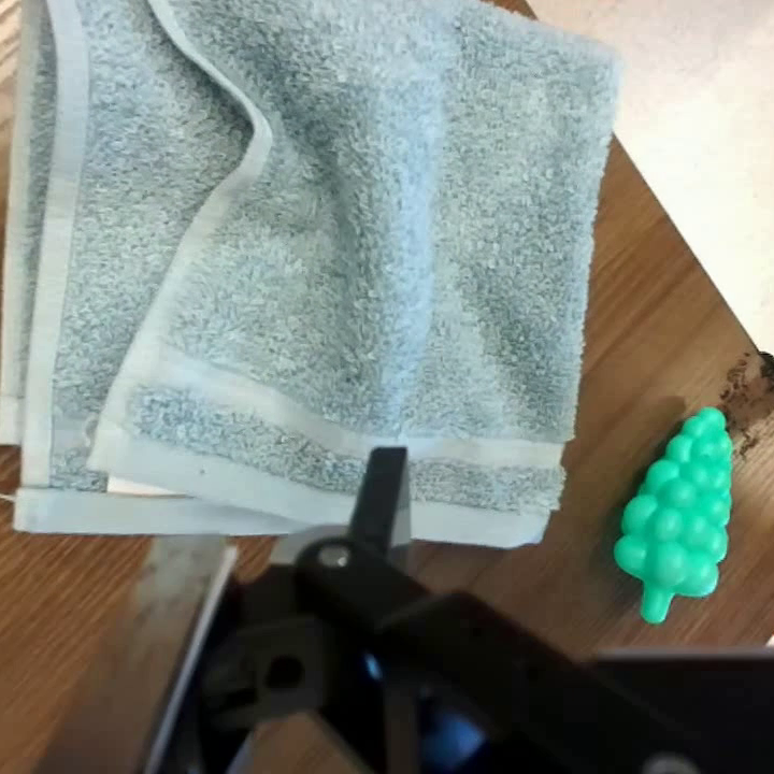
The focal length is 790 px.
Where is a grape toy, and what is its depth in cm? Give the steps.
Location: (681, 504)
Endpoints: (651, 624), (706, 408)
Size in pixels = sqrt((706 - 651)^2 + (624 - 408)^2) = 223 px
True size: about 8.5 cm
Depth = focal length * true size / size in pixels = 790 * 8.5 / 223 = 30.1 cm
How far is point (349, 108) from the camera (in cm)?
23.5
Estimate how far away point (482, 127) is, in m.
0.261
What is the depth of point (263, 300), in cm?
24.6
